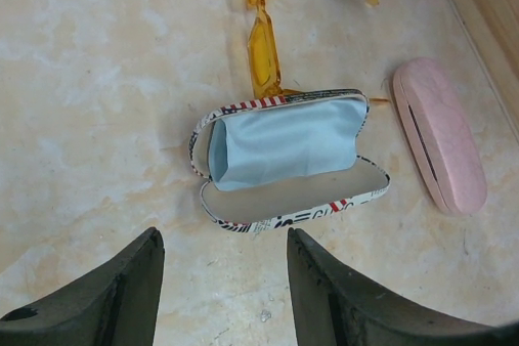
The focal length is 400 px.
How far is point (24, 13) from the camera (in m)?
0.290
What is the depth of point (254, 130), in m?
0.294
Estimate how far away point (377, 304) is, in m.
0.080
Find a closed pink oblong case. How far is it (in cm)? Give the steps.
Pixel: (438, 135)
Endpoints: (411, 61), (466, 213)
Span in the image = √((466 − 411)² + (213 − 61)²) = 162 px
True span ≈ 15.3 cm
Depth = focal length × true span ÷ span in the image = 400 × 15.3 ÷ 162 = 37.8 cm
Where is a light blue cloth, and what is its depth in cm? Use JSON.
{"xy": [285, 141], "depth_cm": 31.5}
